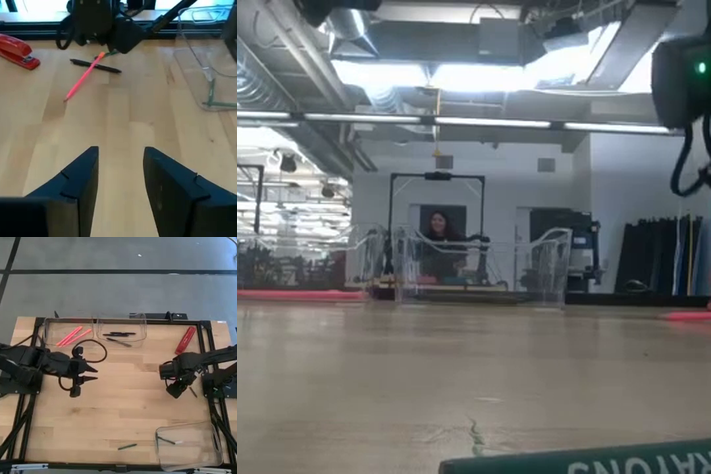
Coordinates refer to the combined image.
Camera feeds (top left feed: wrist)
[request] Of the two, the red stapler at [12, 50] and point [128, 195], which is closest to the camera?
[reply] Pretty sure it's point [128, 195].
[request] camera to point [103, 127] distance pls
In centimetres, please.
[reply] 44.3 cm or so.
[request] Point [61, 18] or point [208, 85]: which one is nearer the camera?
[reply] The nearer one is point [208, 85].
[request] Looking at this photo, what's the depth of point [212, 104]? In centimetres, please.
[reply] Close to 48.4 cm.
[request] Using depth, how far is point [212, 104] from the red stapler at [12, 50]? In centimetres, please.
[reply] Somewhere around 50.8 cm.
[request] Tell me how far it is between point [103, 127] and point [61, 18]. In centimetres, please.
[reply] Close to 44.2 cm.
